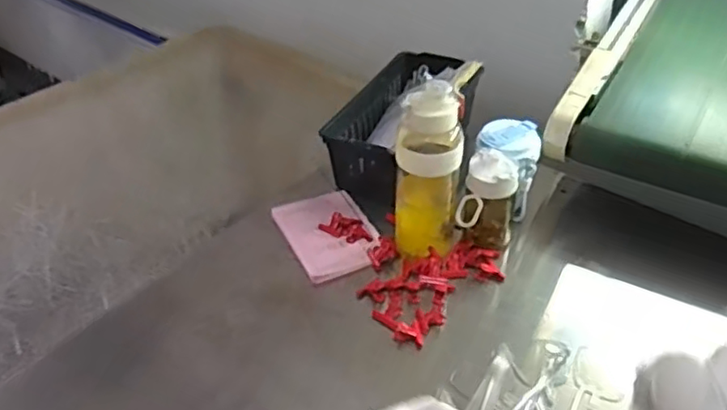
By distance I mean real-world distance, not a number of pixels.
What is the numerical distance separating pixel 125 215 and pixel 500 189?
1272mm

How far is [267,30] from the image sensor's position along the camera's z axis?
1.748 m

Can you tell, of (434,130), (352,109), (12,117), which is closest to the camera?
(434,130)

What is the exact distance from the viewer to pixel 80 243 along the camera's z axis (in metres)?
1.423

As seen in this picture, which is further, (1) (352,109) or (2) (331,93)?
(2) (331,93)

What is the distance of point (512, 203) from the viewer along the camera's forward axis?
0.925 metres

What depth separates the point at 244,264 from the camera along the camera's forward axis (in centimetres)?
91.1

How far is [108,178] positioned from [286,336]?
113.1 centimetres

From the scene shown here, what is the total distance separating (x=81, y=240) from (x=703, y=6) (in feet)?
4.274

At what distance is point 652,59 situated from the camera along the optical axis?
3.353 ft

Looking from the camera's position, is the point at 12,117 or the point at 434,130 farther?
the point at 12,117

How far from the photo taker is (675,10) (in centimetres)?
108.7

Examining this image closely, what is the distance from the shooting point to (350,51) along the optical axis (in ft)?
5.702

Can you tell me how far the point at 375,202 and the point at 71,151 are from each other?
38.97 inches

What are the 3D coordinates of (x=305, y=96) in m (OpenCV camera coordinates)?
(-0.164, -0.305, 1.835)

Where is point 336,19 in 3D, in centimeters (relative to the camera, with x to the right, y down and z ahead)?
(-7.1, -48.4, 169.9)

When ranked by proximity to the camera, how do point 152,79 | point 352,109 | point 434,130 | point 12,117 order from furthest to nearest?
1. point 152,79
2. point 12,117
3. point 352,109
4. point 434,130

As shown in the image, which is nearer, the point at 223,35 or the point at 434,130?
the point at 434,130

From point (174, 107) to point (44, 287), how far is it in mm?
628

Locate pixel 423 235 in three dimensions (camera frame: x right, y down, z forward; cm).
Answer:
(8.5, 4.4, 93.1)

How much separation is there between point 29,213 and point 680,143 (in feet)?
4.414

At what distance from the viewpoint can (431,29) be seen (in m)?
1.533

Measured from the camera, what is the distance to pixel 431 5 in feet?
4.968
